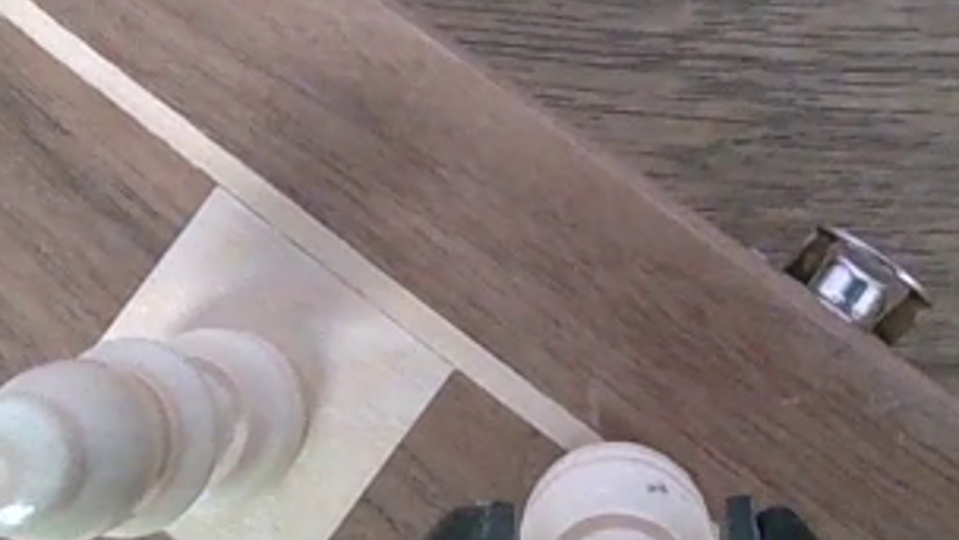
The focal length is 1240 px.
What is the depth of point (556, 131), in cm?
12.4
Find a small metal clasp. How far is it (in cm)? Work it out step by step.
Location: (856, 282)
Edge pixels: (806, 243), (912, 322)
Span in pixels = √((912 - 806)² + (322 - 243)²) = 132 px
Real span ≈ 1.4 cm
Distance = focal length · real span / span in pixels = 1240 · 1.4 / 132 = 13.2 cm
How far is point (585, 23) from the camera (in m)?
0.15
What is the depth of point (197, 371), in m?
0.10
